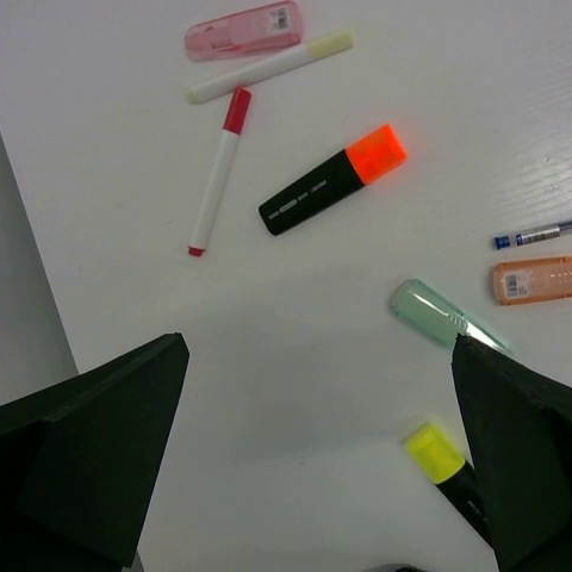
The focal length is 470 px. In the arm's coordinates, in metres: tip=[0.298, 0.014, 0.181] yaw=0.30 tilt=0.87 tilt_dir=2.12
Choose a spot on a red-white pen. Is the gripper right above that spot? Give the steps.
Red-white pen: at (240, 101)
Going straight down, the gripper lands at: (393, 304)
Gap right in the image ≈ -0.105 m
Gap up in the image ≈ 0.139 m
Image right, in the arm's axes = (cos(yaw), sin(yaw)) = (cos(0.30), sin(0.30)) = (0.955, 0.296)
Image up, in the arm's axes = (-sin(yaw), cos(yaw)) = (-0.296, 0.955)
Move = gap right × image right + gap up × image up = -0.105 × (0.955, 0.296) + 0.139 × (-0.296, 0.955) = (-0.141, 0.102) m
Goal = tip + move = (0.298, 0.014) + (-0.141, 0.102) = (0.157, 0.116) m
Length of the move = √((-0.141)² + 0.102²) = 0.174 m
Lined up (within 0.02 m)? 0.174 ≥ 0.02, so no
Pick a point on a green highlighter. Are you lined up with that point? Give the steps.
Green highlighter: at (417, 304)
Going straight down, the gripper lands at: (393, 304)
Gap right in the image ≈ 0.016 m
Gap up in the image ≈ 0.000 m
Image right, in the arm's axes = (cos(yaw), sin(yaw)) = (cos(0.30), sin(0.30)) = (0.955, 0.296)
Image up, in the arm's axes = (-sin(yaw), cos(yaw)) = (-0.296, 0.955)
Move = gap right × image right + gap up × image up = 0.016 × (0.955, 0.296) + 0.000 × (-0.296, 0.955) = (0.015, 0.005) m
Goal = tip + move = (0.298, 0.014) + (0.015, 0.005) = (0.313, 0.019) m
Length of the move = √(0.015² + 0.005²) = 0.016 m
Lined up (within 0.02 m)? 0.016 < 0.02, so yes
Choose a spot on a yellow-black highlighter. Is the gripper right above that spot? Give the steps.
Yellow-black highlighter: at (446, 467)
Going straight down, the gripper lands at: (393, 304)
Gap right in the image ≈ 0.034 m
Gap up in the image ≈ -0.107 m
Image right, in the arm's axes = (cos(yaw), sin(yaw)) = (cos(0.30), sin(0.30)) = (0.955, 0.296)
Image up, in the arm's axes = (-sin(yaw), cos(yaw)) = (-0.296, 0.955)
Move = gap right × image right + gap up × image up = 0.034 × (0.955, 0.296) + (-0.107) × (-0.296, 0.955) = (0.064, -0.092) m
Goal = tip + move = (0.298, 0.014) + (0.064, -0.092) = (0.362, -0.078) m
Length of the move = √(0.064² + (-0.092)²) = 0.112 m
Lined up (within 0.02 m)? 0.112 ≥ 0.02, so no
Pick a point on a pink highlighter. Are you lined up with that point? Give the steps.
Pink highlighter: at (268, 29)
Going straight down, the gripper lands at: (393, 304)
Gap right in the image ≈ -0.079 m
Gap up in the image ≈ 0.181 m
Image right, in the arm's axes = (cos(yaw), sin(yaw)) = (cos(0.30), sin(0.30)) = (0.955, 0.296)
Image up, in the arm's axes = (-sin(yaw), cos(yaw)) = (-0.296, 0.955)
Move = gap right × image right + gap up × image up = -0.079 × (0.955, 0.296) + 0.181 × (-0.296, 0.955) = (-0.129, 0.149) m
Goal = tip + move = (0.298, 0.014) + (-0.129, 0.149) = (0.169, 0.163) m
Length of the move = √((-0.129)² + 0.149²) = 0.197 m
Lined up (within 0.02 m)? 0.197 ≥ 0.02, so no
